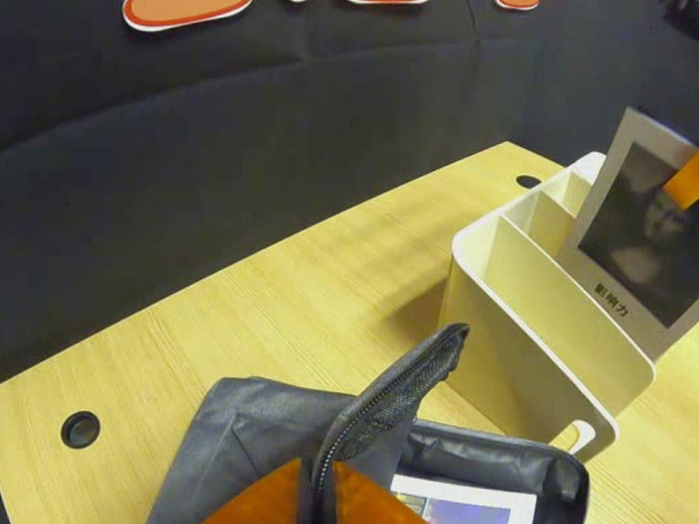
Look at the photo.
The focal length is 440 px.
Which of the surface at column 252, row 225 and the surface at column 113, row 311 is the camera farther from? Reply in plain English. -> My answer is the surface at column 252, row 225.
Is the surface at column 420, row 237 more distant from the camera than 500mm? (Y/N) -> Y
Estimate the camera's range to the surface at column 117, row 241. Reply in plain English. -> It's roughly 431mm from the lens.
